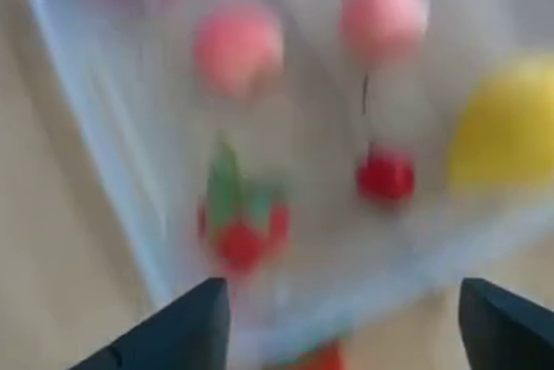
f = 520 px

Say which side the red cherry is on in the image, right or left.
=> right
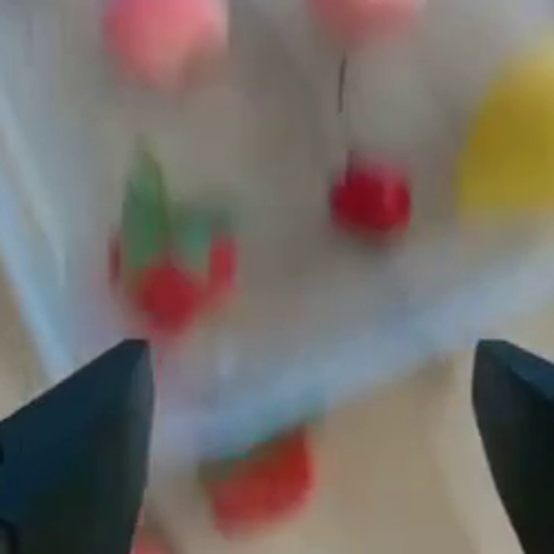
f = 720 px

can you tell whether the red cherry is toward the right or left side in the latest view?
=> right
